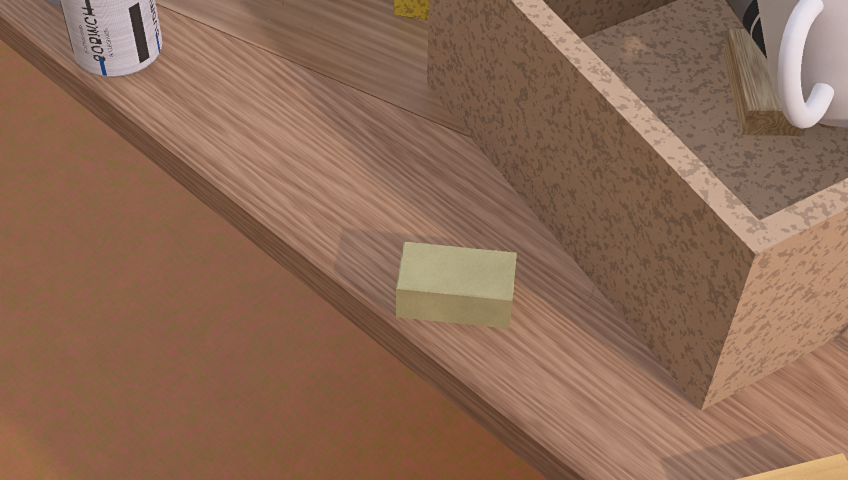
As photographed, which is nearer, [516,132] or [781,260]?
[781,260]

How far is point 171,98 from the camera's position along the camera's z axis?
74.5cm

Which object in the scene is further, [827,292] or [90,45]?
[90,45]

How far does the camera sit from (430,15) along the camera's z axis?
0.711m

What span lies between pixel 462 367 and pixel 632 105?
15.4cm

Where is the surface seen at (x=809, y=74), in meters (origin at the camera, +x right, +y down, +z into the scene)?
(0.181, -0.078, 0.596)

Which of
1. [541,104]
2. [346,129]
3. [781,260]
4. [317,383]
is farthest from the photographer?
[317,383]

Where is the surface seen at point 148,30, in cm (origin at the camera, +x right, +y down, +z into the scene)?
(-16.0, -12.2, 74.1)

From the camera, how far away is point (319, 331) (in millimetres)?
1375

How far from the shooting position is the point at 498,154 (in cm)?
70.3

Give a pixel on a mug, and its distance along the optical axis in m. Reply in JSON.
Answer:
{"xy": [816, 58], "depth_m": 0.585}

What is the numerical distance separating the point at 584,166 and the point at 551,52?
5.8 cm

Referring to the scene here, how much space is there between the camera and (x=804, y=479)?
56.8 cm

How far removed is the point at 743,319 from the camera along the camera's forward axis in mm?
562

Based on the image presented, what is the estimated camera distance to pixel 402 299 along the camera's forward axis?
0.634 m

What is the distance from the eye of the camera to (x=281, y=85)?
0.754m

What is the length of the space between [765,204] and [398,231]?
20.1 centimetres

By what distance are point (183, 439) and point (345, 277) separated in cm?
68.1
